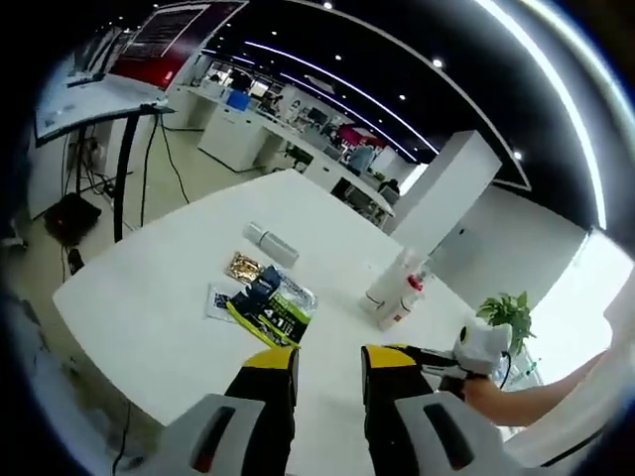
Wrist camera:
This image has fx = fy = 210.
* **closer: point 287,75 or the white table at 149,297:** The white table at 149,297.
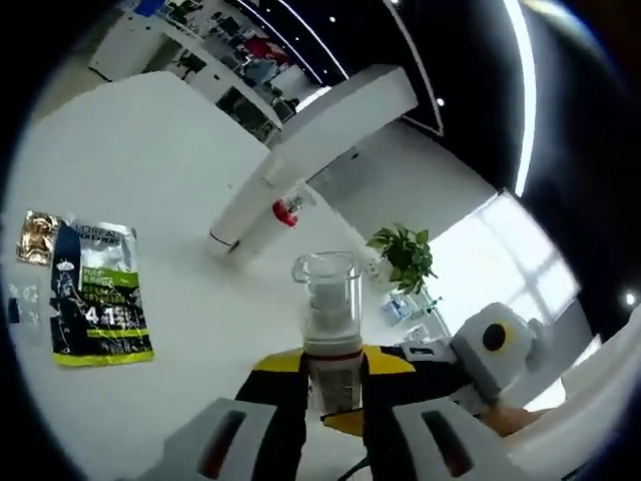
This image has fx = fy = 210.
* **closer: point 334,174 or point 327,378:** Point 327,378.
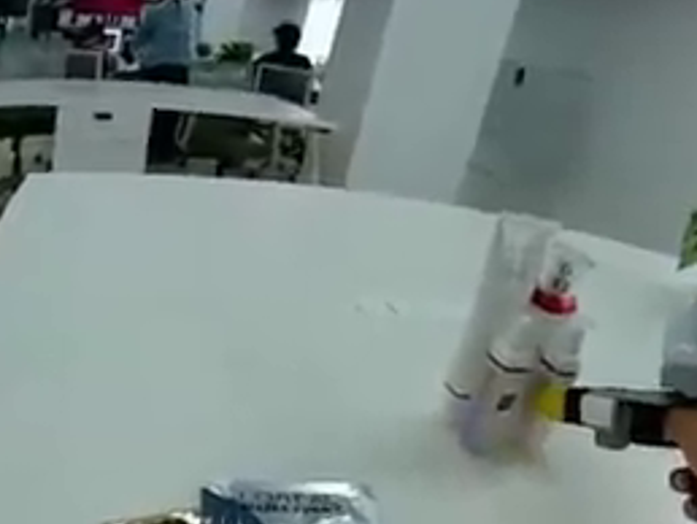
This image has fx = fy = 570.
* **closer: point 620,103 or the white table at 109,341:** The white table at 109,341.
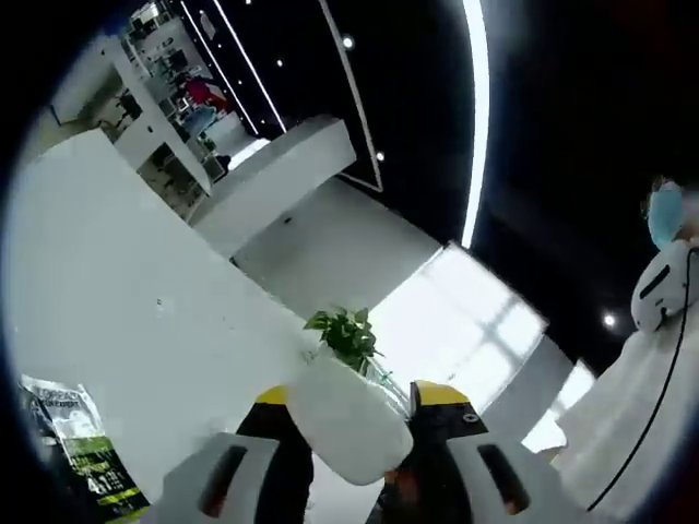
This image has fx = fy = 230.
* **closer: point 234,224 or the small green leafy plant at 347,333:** The small green leafy plant at 347,333.
